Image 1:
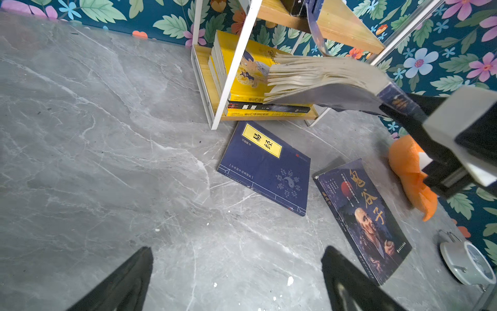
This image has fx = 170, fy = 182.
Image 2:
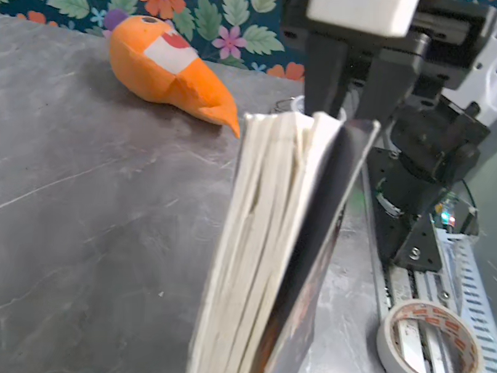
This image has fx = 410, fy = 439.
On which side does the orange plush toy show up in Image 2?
Left.
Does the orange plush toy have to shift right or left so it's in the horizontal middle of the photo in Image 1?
Left.
